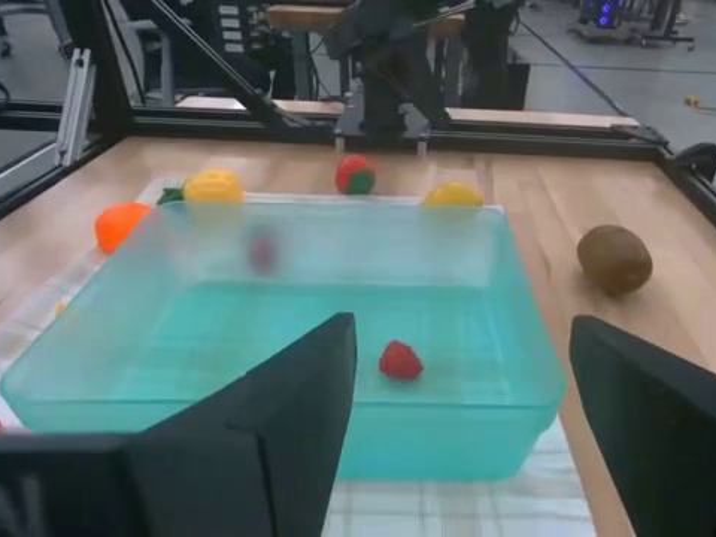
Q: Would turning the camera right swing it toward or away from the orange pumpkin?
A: away from
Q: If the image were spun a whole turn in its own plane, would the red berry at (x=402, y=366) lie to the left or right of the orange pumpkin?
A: right
